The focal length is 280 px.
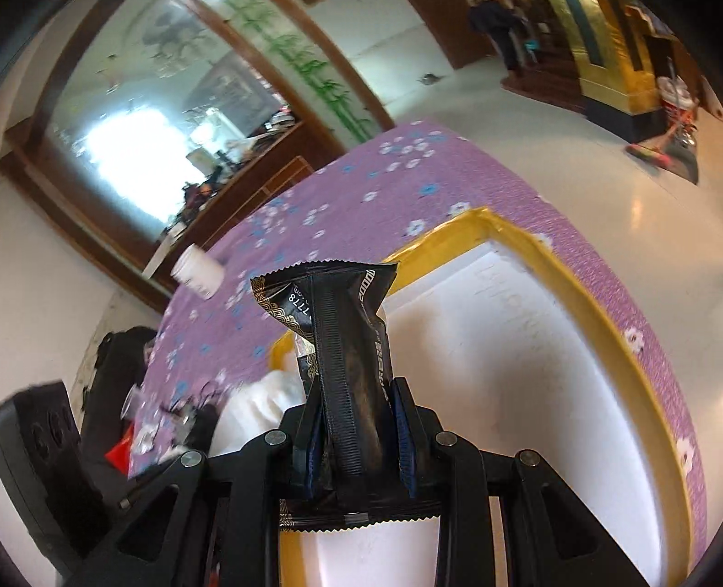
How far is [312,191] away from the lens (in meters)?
0.56

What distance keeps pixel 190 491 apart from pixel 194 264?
583mm

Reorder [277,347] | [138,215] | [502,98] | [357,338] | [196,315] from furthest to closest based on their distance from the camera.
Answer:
[502,98], [138,215], [196,315], [277,347], [357,338]

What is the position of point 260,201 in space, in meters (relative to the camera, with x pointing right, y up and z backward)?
(-0.442, 0.412, -1.146)

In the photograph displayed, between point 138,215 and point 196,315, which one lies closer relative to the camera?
point 196,315

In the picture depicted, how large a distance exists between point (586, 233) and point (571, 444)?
1214 millimetres

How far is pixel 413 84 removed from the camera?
336.3 centimetres

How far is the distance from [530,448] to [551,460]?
16 mm

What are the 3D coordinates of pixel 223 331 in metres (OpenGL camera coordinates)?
(-0.237, -0.063, -0.438)

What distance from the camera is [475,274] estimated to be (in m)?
0.21

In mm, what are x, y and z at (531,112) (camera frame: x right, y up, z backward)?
(1355, 1474, -1596)

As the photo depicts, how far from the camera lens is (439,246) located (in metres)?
0.21

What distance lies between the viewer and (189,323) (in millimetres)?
581

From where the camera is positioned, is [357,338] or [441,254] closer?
[357,338]

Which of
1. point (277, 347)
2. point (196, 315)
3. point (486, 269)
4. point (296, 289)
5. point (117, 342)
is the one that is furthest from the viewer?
point (117, 342)

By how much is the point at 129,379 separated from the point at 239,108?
164.2cm

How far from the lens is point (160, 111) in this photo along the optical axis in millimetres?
1138

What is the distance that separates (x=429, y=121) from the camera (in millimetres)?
477

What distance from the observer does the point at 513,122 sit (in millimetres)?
1626

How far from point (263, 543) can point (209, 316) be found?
0.56 metres

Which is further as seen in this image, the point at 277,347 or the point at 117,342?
the point at 117,342

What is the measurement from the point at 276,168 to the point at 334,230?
846 mm

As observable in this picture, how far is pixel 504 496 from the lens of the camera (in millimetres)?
58
